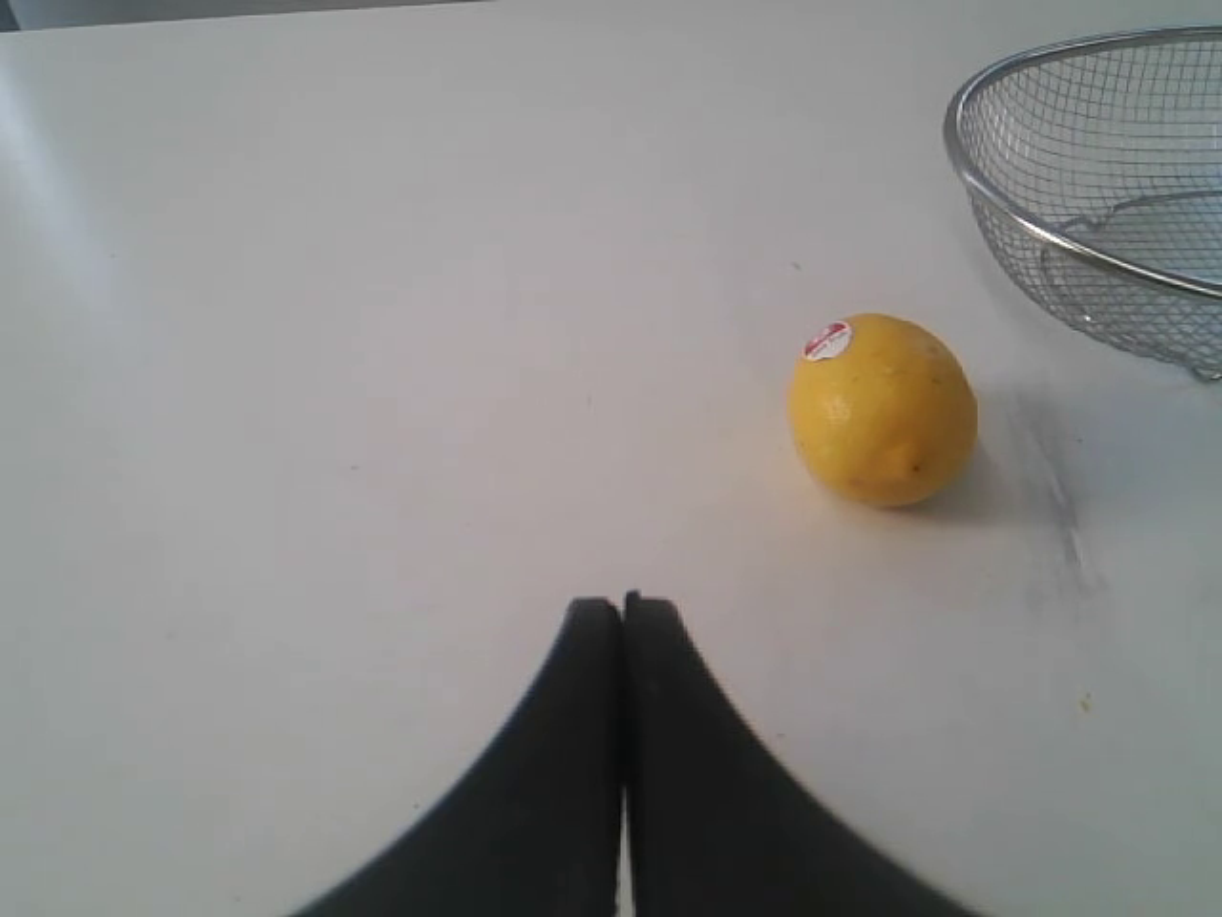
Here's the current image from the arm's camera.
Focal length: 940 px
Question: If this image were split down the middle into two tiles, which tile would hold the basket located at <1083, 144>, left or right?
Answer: right

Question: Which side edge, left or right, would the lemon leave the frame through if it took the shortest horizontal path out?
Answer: right

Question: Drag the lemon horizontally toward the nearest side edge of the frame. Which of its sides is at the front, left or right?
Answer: right

